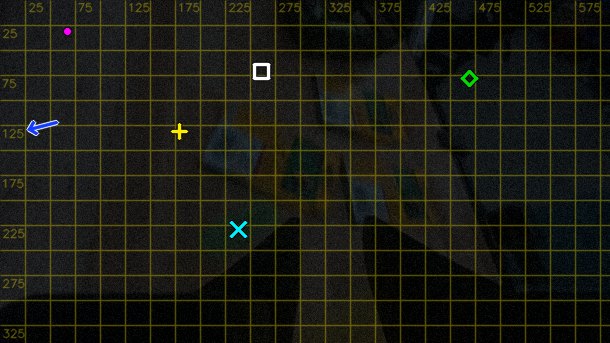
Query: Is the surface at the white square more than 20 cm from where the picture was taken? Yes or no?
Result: yes
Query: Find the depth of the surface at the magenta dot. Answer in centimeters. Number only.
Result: 23.7
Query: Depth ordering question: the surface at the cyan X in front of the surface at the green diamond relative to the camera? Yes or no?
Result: yes
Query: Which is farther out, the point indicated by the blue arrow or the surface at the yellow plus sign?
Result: surface at the yellow plus sign
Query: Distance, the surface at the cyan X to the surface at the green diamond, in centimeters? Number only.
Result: 298.2
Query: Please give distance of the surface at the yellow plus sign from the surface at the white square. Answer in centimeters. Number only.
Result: 11.8
